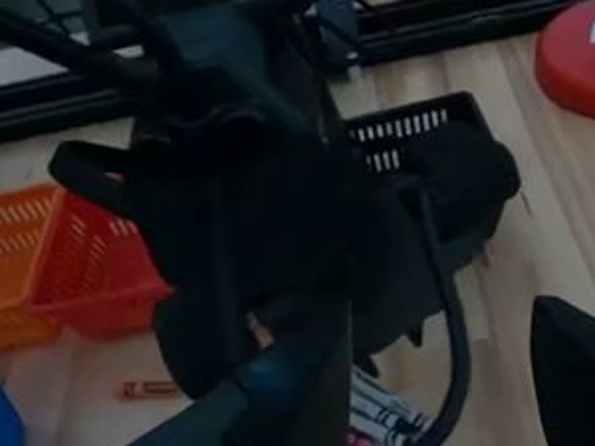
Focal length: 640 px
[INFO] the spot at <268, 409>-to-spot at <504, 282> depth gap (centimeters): 33.5
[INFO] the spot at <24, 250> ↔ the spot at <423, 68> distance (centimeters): 36.6
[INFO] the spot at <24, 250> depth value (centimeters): 53.1
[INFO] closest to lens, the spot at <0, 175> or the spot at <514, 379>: spot at <514, 379>
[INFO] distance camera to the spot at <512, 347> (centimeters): 37.1
